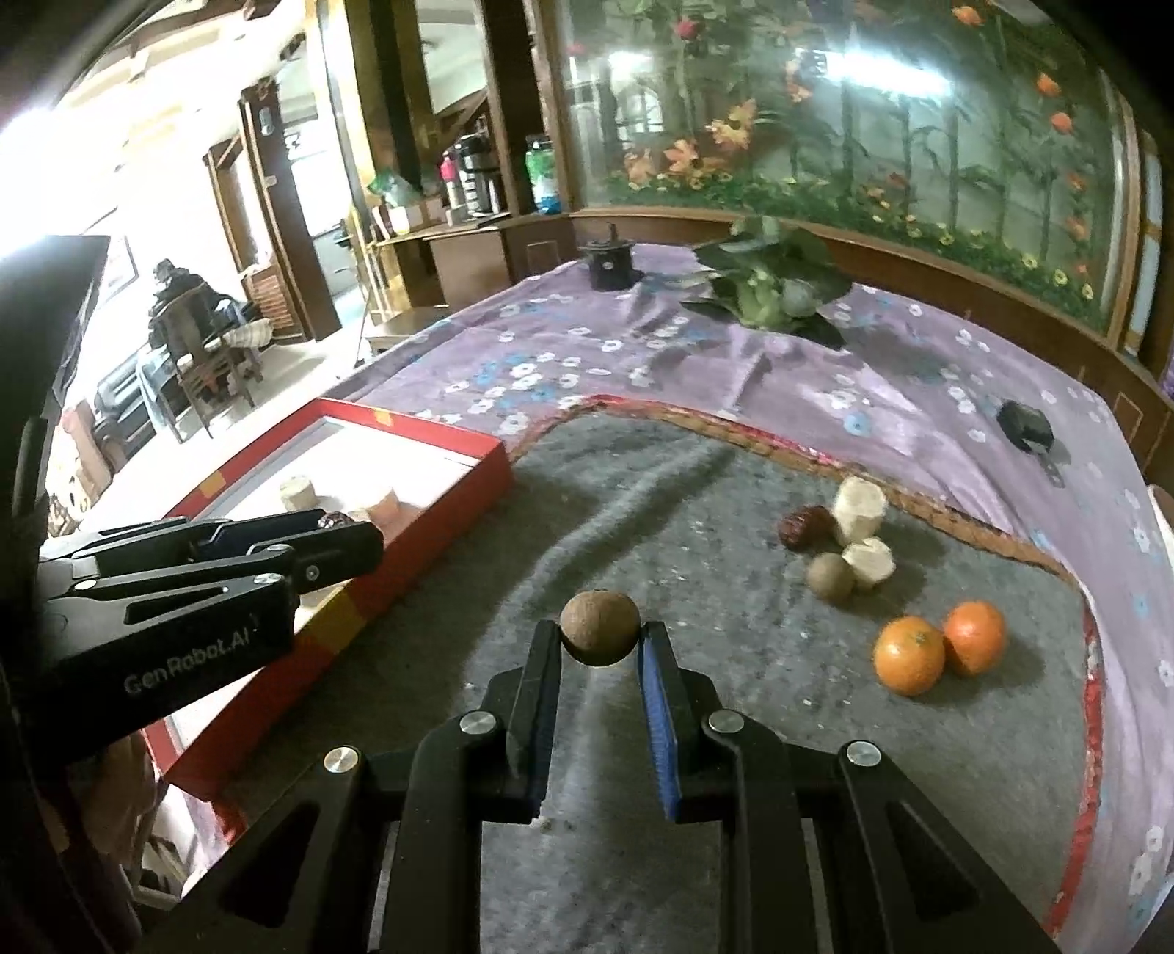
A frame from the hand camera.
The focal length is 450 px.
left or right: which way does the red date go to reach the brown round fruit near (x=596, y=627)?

left

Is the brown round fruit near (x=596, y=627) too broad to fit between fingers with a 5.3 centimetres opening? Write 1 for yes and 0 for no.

0

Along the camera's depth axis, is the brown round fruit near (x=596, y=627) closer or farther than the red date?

closer

